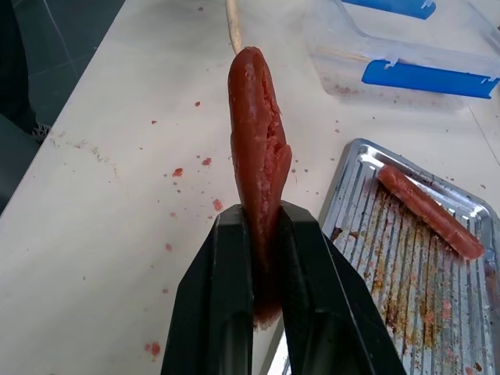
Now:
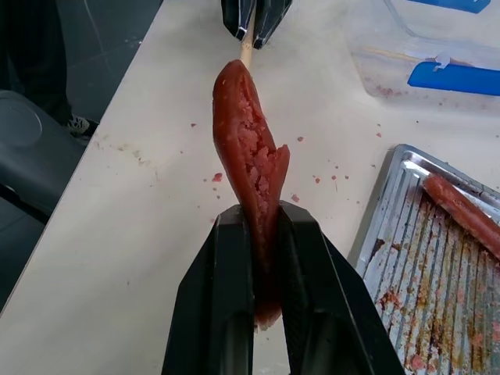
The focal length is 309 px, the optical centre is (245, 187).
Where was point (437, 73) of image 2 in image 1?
[388, 71]
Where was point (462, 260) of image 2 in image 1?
[415, 245]
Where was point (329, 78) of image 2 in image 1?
[289, 77]
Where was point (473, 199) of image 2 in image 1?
[424, 188]
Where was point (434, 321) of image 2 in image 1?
[389, 302]
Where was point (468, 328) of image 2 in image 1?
[420, 307]
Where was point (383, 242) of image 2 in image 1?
[341, 230]
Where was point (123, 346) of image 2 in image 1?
[79, 342]
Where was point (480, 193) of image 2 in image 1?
[431, 182]
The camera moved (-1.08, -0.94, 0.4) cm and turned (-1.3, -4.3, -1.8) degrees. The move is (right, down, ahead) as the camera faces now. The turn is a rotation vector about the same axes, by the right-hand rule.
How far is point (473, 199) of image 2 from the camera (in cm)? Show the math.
In image 1: (424, 188)
Lens distortion: small
With the camera's turn undone = (424, 188) rotated by (1.3, 4.3, 1.8) degrees = (456, 187)
Disparity in x = 456 - 473 = -17 px
Pixels from centre = 456 - 245 = 211 px
Depth = (focal length * move right - pixels from centre * move ahead) / disparity = (309 * (-1.08) - 211 * 0.4) / (-17) = (-333.72 - 84.4) / (-17) = -418.12 / (-17) = 24.6 cm
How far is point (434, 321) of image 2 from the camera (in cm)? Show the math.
In image 1: (389, 302)
Lens distortion: small
With the camera's turn undone = (389, 302) rotated by (1.3, 4.3, 1.8) degrees = (413, 303)
Disparity in x = 413 - 434 = -21 px
Pixels from centre = 413 - 245 = 168 px
Depth = (focal length * move right - pixels from centre * move ahead) / disparity = (309 * (-1.08) - 168 * 0.4) / (-21) = (-333.72 - 67.2) / (-21) = -400.92 / (-21) = 19.1 cm
